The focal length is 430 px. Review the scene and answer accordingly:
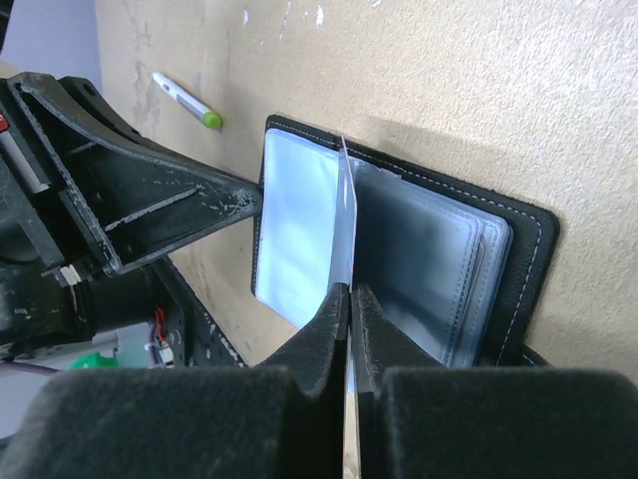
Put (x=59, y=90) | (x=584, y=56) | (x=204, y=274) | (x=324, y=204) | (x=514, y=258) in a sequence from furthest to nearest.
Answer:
(x=204, y=274) > (x=59, y=90) > (x=324, y=204) > (x=514, y=258) > (x=584, y=56)

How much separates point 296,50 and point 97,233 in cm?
13.0

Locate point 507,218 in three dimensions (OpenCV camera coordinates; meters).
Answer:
(0.055, -0.006, 0.121)

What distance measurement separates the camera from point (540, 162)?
0.113 m

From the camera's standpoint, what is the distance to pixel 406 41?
14.7 centimetres

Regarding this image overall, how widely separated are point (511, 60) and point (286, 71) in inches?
4.82

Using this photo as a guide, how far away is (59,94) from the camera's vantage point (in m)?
0.214

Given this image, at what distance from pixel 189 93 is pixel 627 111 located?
0.291 meters

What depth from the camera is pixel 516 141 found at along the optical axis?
118mm

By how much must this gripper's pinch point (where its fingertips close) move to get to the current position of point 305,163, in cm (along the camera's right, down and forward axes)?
(-1.7, -5.2, 4.7)

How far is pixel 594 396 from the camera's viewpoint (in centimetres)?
3.1

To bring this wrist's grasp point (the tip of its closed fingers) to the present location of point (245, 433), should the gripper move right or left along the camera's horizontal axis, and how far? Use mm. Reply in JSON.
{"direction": "left", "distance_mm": 16}

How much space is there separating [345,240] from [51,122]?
152 mm

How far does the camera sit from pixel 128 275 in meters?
0.434

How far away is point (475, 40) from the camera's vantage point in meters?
0.125

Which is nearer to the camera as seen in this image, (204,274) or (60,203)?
(60,203)

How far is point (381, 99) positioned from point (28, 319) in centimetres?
35.0

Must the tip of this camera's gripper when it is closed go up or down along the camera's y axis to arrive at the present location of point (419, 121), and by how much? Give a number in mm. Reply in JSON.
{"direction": "up", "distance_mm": 58}

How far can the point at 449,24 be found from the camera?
0.132 meters

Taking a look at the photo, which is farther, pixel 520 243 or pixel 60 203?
pixel 60 203

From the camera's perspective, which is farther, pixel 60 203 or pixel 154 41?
pixel 154 41

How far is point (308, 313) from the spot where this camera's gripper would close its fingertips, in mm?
74

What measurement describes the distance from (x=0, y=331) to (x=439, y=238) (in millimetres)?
376

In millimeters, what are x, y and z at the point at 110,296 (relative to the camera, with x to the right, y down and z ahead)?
(-195, 54, 420)

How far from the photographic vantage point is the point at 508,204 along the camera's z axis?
0.121 m

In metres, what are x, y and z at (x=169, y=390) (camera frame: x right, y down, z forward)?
(-0.011, 0.012, 0.034)

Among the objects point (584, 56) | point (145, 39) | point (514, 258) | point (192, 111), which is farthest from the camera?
point (145, 39)
